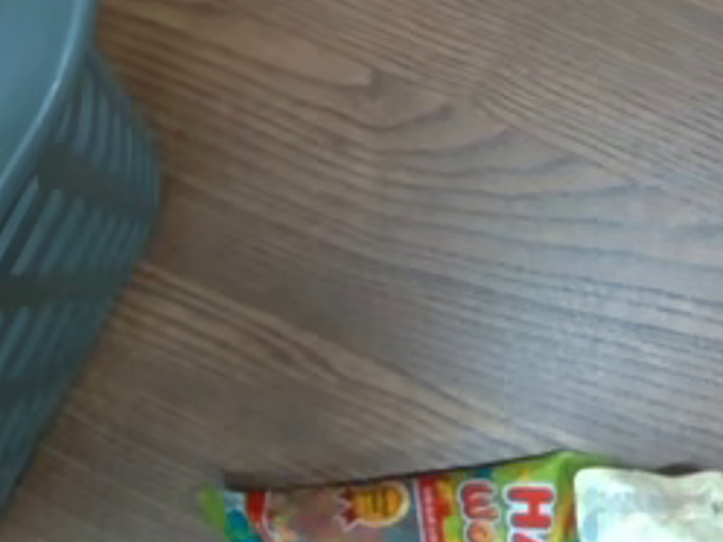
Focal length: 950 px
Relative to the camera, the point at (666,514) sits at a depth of 0.387 m.
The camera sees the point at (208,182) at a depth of 0.441 m.
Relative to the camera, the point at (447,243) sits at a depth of 0.436 m.
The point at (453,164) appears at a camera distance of 0.437 m.
